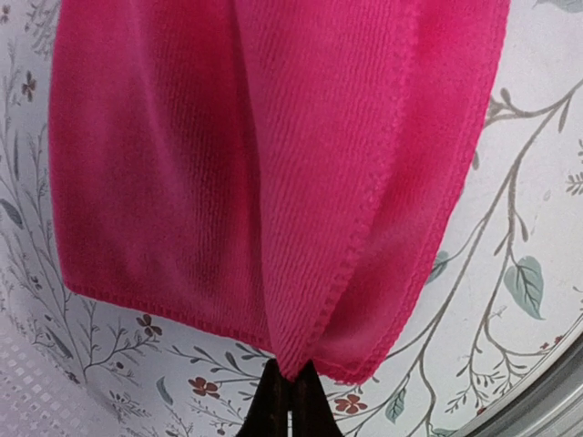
**Question:** What's the distance to the point at <391, 161> from the camera position? Give it in centimetres.
**Answer:** ~7.8 cm

**Question:** Measure the straight-line distance from the point at <338, 397> to the point at <21, 262>. Give it in centimetres.
**Answer:** ~21.3 cm

**Question:** What distance separates the point at <159, 300> from the camera? Give it in centimetres.
**Answer:** ~11.7 cm

**Question:** How far from the camera would you say the point at <338, 397> is? Give it in centimetres.
**Answer:** ~12.5 cm

**Question:** Can you see whether the point at <21, 262> or the point at <244, 64> is farther from the camera?
**Answer:** the point at <21, 262>

